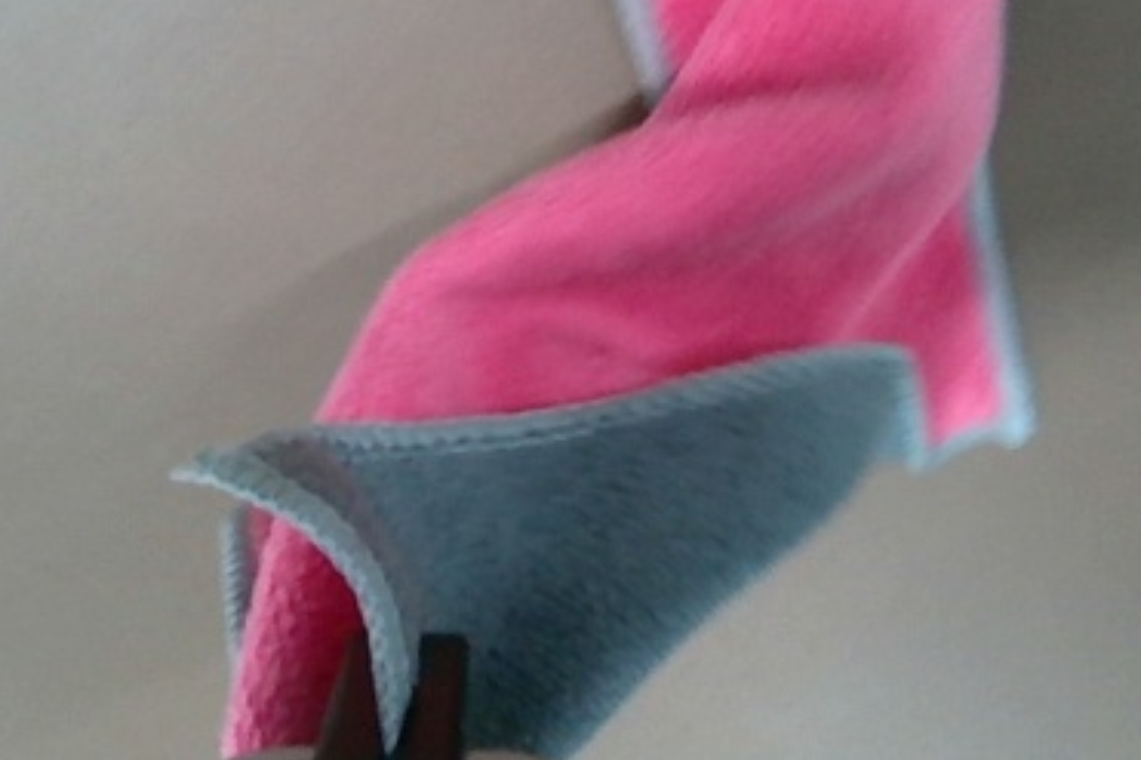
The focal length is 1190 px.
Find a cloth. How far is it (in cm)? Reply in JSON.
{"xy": [807, 266], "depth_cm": 22.0}
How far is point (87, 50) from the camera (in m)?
0.250
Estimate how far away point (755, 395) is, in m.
0.184
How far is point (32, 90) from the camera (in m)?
0.255
